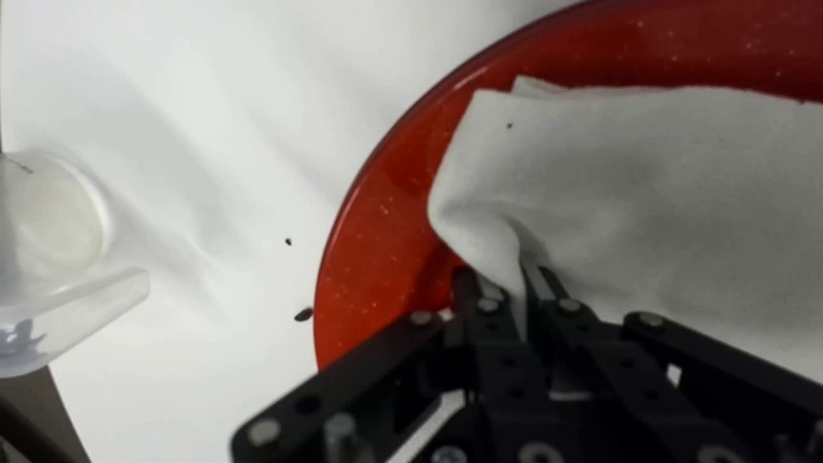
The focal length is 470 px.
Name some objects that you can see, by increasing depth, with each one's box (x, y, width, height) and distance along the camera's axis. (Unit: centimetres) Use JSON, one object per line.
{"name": "red plate", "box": [314, 0, 509, 368], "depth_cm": 16.8}
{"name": "clear plastic cup", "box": [0, 152, 149, 225], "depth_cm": 26.6}

